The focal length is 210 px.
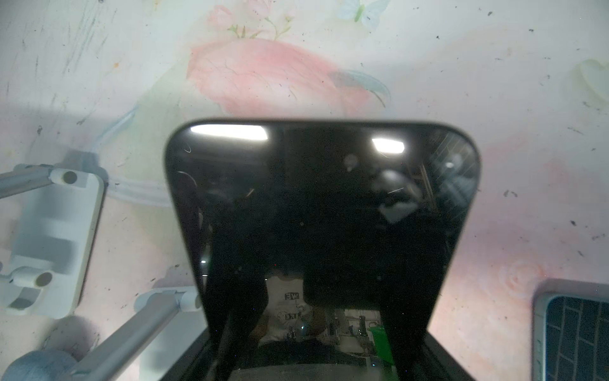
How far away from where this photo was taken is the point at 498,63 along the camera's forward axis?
176 millimetres

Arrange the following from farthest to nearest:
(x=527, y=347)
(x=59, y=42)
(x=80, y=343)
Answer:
(x=59, y=42)
(x=80, y=343)
(x=527, y=347)

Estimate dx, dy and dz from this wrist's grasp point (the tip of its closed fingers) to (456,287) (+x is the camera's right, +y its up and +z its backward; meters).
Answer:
(0.108, -0.009, -0.062)

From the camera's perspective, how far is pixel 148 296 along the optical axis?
16.5 centimetres

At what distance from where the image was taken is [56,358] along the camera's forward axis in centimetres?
15.5

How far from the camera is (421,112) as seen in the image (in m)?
0.175

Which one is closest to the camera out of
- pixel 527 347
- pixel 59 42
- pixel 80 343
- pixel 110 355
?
pixel 110 355

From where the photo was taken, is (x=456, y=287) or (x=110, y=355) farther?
(x=456, y=287)

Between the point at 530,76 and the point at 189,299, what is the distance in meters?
0.305

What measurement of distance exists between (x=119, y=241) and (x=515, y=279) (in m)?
0.311

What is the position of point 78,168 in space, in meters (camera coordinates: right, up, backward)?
(-0.208, 0.026, -0.192)

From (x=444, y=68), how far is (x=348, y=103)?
0.084 meters

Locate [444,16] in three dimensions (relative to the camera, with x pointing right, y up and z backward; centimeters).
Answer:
(11.5, 14.7, -18.4)

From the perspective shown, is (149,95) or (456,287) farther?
(149,95)

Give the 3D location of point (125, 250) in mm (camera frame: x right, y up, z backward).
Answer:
(-155, -40, -179)

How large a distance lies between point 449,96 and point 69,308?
344 mm

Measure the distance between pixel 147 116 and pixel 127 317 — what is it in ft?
0.524

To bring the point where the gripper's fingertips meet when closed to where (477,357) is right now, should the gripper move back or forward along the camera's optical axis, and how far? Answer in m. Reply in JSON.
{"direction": "forward", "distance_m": 0.055}

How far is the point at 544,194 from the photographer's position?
0.160 meters

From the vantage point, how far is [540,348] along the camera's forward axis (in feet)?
0.467

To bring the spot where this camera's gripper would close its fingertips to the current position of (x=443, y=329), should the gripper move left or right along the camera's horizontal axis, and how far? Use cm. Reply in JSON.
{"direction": "right", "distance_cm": 9.6}

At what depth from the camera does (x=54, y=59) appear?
0.686ft

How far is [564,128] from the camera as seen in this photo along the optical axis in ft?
0.541

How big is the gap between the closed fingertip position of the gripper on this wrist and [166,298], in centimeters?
11.0

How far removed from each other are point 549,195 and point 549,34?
126 mm

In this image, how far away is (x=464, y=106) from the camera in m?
0.173

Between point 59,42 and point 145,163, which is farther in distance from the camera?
point 59,42
